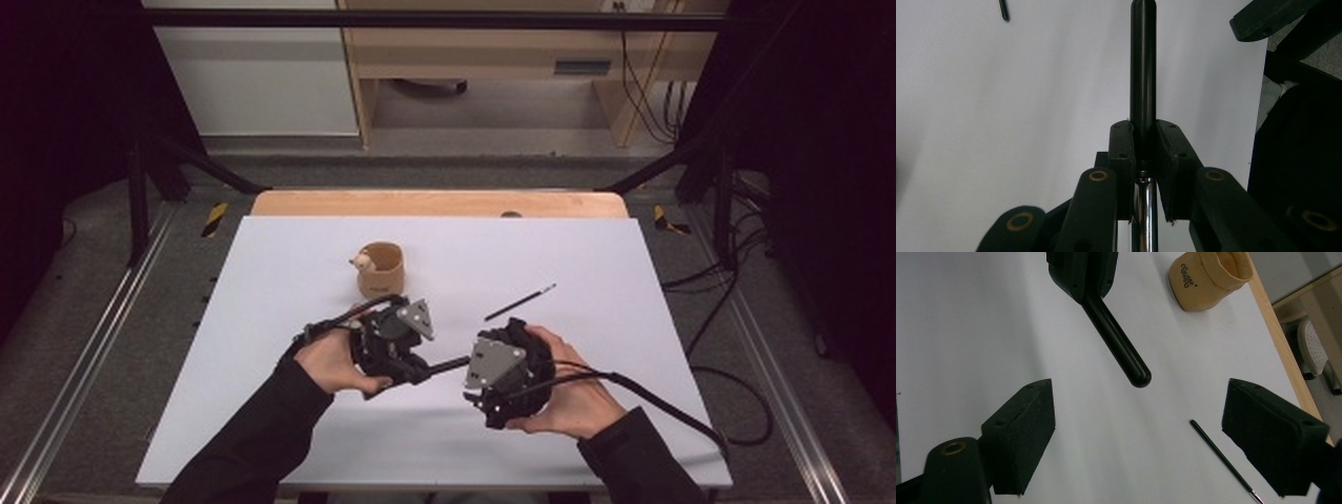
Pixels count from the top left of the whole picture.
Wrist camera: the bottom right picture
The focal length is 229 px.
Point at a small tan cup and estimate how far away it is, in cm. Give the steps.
Pixel: (1207, 281)
Endpoints: (1170, 281), (1247, 281)
Span in pixels = 1247 − 1170 = 77 px
Real span ≈ 9.6 cm
Distance = focal length × real span / span in pixels = 229 × 9.6 / 77 = 28.6 cm
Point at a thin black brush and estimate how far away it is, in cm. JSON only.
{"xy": [1222, 459], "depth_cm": 27.2}
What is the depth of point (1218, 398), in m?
0.302
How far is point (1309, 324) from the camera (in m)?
1.631
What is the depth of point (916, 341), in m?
0.176
